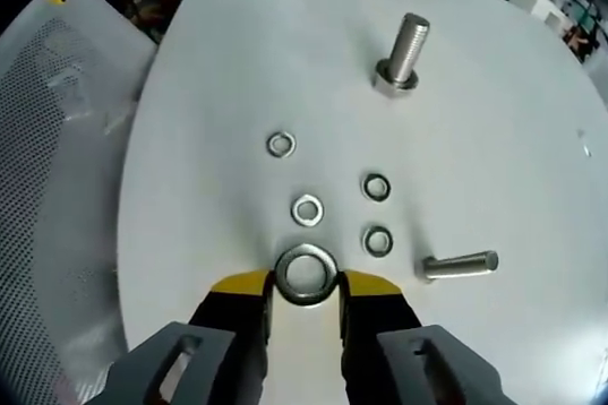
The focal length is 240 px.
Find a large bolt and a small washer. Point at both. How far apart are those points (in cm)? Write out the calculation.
Large bolt: at (395, 78), depth ≈ 15.7 cm
Small washer: at (307, 199), depth ≈ 14.0 cm
Offset in the image plane ≈ 10.7 cm
Depth offset = 15.7 - 14.0 = 1.7 cm
Total distance = sqrt(offset in the image plane^2 + depth offset^2) = sqrt(10.7^2 + 1.7^2) = 10.8 cm
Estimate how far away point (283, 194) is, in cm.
14.2
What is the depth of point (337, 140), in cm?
15.6
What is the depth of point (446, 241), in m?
0.13
